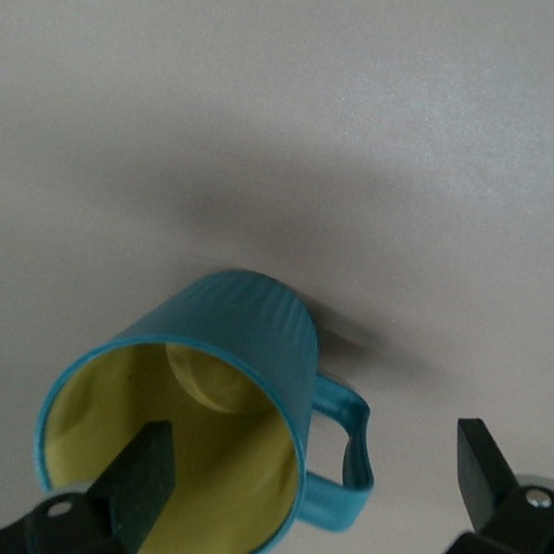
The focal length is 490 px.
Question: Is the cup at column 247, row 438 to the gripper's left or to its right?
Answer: My answer: left.

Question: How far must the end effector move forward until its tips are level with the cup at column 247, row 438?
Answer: About 5.2 centimetres, forward only.

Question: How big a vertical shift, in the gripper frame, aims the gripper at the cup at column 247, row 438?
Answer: Nudge it 3.0 centimetres down.

